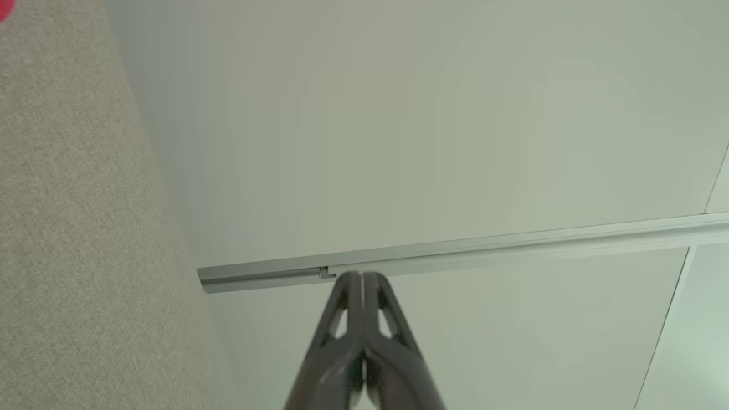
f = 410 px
**Which one is closer to the lens, point (x=464, y=157) or point (x=694, y=369), in this image?**
Point (x=464, y=157)

**I want to know how far point (x=112, y=318) is from the camera. (Unit: cm)**
~26.5 cm

**how far between point (x=464, y=157) and point (x=680, y=202)
(Unit: cm)**
~46.4 cm

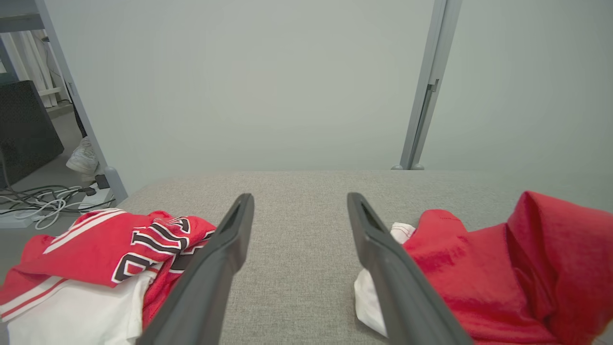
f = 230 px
**Which one is closer to the lens, the red garment near (x=493, y=268) or point (x=219, y=203), in this image?**
The red garment near (x=493, y=268)

**I want to know how far point (x=470, y=245) is from the camera. (Unit: cm)**
~20.9 cm

**how far between the red garment near (x=493, y=268) and point (x=287, y=236)
(Unit: cm)**
~20.6 cm

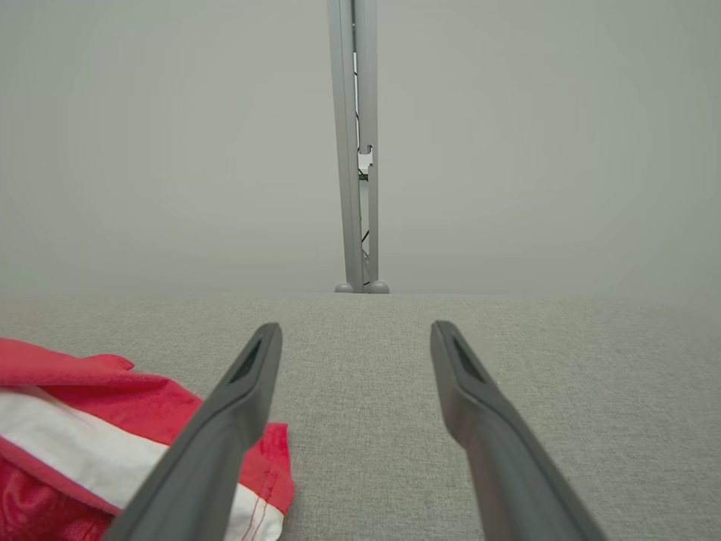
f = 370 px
**Which one is closer to the lens, point (x=140, y=113) or the garment near (x=20, y=436), in this image?**
The garment near (x=20, y=436)

**I want to know how far point (x=342, y=124) is from the camera. (Unit: cm)**
~65.8 cm

**how far between the garment near (x=20, y=436) and point (x=140, y=113)
(Unit: cm)**
~66.8 cm

